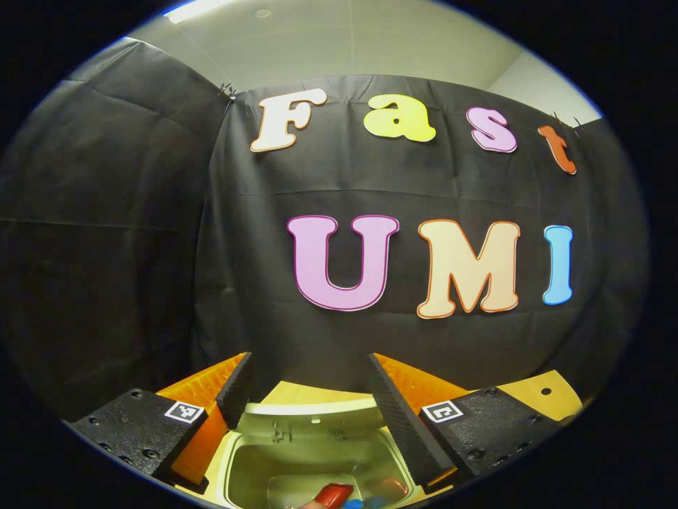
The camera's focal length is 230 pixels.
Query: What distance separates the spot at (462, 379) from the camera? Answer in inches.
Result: 21.7
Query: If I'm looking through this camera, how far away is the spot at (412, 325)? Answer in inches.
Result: 22.4
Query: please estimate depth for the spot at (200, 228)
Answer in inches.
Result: 25.0
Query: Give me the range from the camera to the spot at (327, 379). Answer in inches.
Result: 25.1
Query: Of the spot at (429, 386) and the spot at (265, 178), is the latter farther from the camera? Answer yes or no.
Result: Yes
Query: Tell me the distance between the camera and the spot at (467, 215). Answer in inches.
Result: 21.2
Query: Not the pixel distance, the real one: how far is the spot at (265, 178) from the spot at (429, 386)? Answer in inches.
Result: 27.3
